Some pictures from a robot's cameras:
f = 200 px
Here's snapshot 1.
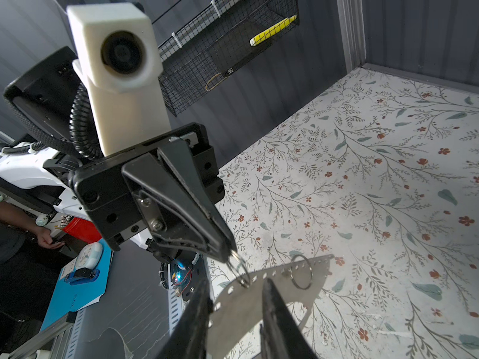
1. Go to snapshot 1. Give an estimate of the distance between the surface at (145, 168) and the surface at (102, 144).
Around 0.04m.
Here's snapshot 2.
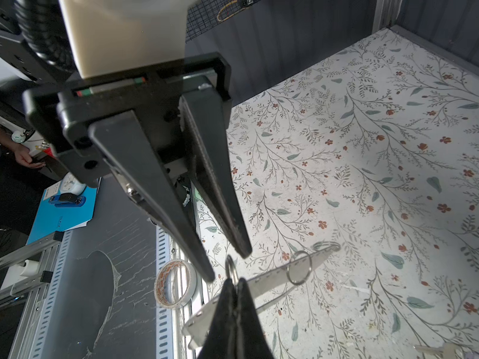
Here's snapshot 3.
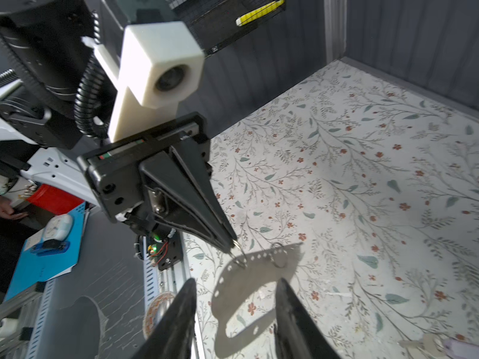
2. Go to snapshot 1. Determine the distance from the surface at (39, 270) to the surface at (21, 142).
Looks like 1.14m.
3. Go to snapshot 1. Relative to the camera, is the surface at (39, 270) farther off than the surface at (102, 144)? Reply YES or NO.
YES
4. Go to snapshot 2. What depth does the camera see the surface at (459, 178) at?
0.37m or so.
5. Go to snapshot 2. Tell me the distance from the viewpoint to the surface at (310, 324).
I'd estimate 0.34m.
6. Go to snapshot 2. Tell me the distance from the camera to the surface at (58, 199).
Maybe 0.69m.
